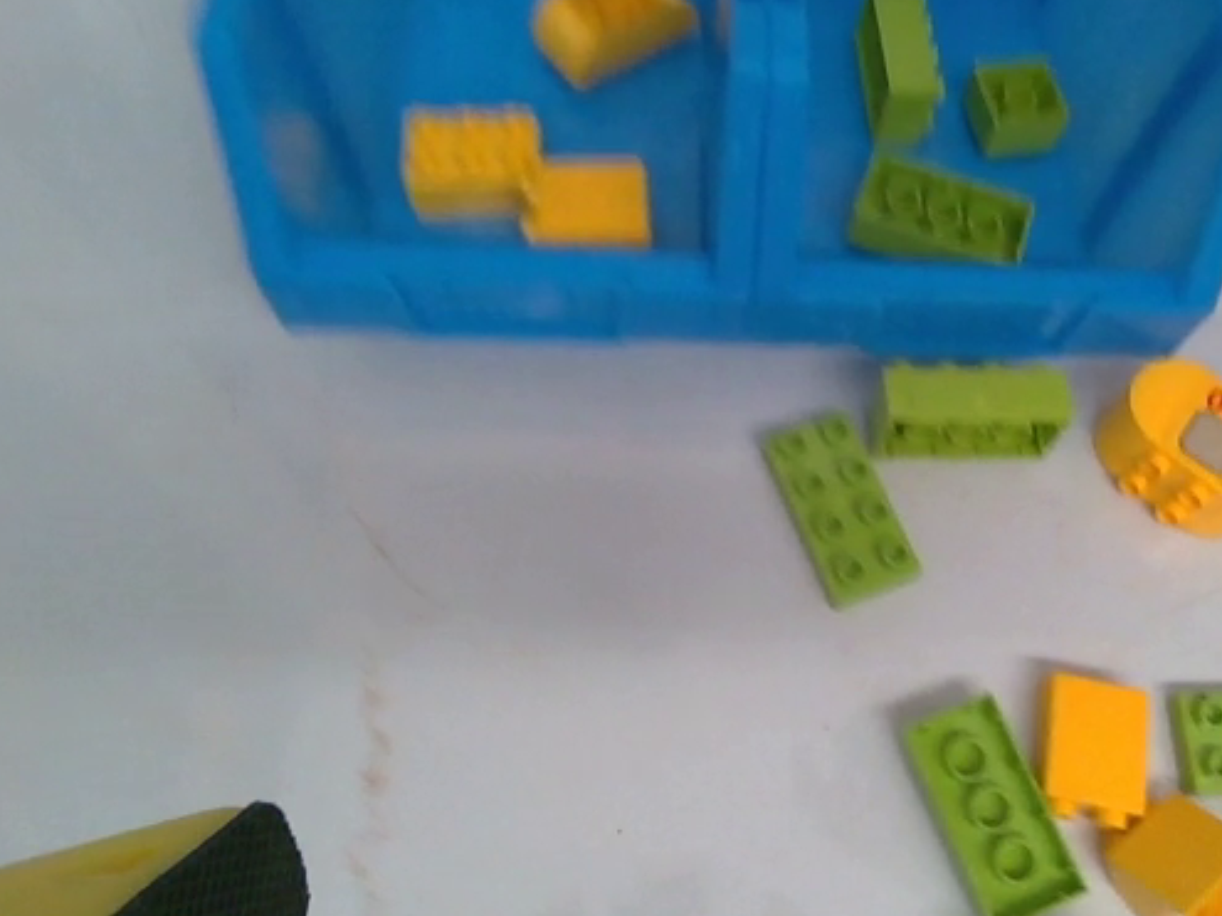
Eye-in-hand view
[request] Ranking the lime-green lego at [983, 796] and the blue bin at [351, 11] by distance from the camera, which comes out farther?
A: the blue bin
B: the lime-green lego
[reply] A
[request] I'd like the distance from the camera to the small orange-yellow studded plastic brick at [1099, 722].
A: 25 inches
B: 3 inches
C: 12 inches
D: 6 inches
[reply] C
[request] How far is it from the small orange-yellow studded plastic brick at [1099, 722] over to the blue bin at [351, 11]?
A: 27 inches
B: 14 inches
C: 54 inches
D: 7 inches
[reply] B
